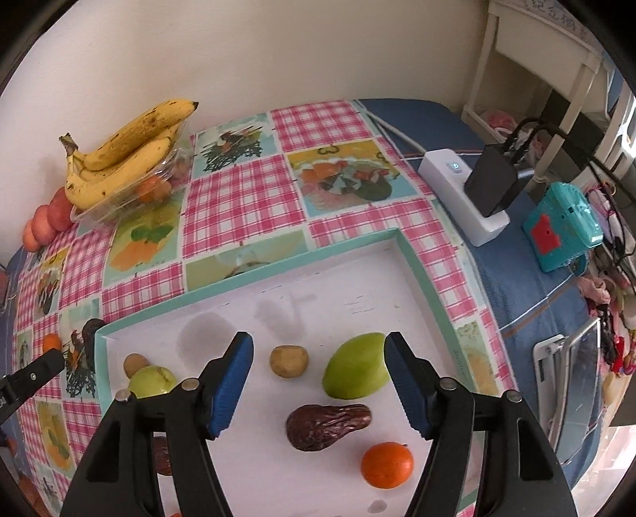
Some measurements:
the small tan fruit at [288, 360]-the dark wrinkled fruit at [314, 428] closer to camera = The dark wrinkled fruit.
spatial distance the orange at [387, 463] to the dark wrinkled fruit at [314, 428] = 54 mm.
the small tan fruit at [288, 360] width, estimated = 26 mm.
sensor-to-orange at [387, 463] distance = 113 mm.
